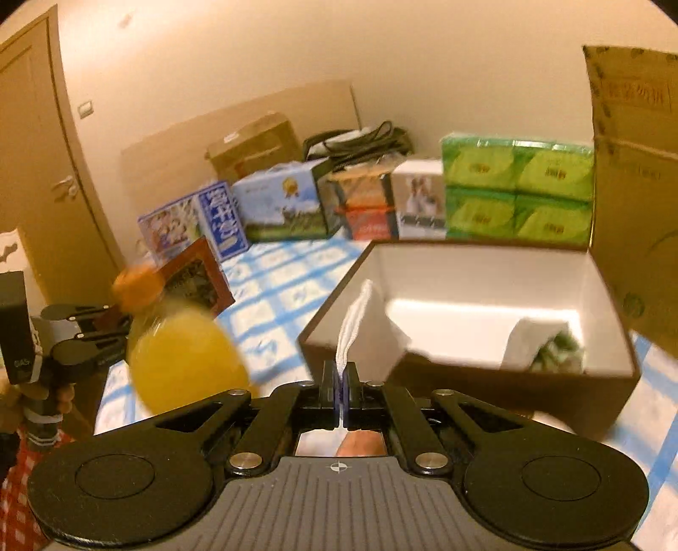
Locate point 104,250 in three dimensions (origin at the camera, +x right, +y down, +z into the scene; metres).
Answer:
(-1.269, -0.228, 1.366)

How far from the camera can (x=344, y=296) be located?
1.333 feet

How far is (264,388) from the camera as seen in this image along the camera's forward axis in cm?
43.3

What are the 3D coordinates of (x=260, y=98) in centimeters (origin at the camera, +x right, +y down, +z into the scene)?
(-40.9, -102.5, 141.5)

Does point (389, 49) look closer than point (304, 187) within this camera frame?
No

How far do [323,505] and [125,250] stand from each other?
1826 mm

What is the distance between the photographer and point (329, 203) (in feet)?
2.729

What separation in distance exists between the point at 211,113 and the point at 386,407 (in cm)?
170.6

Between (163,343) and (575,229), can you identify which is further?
(575,229)

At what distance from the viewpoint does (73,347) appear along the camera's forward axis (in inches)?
7.86

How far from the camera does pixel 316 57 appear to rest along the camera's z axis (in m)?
1.444

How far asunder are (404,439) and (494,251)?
418mm

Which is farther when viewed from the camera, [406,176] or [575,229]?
[406,176]

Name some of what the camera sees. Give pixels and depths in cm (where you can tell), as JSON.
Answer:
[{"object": "white soft tissue pack", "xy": [351, 321]}, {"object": "blurred orange juice bottle", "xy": [182, 356], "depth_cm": 18.0}]

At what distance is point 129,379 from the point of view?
50.1 centimetres

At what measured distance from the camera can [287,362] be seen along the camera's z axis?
47.2cm

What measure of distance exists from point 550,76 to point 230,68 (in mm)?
1482

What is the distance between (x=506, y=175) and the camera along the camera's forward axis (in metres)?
0.424
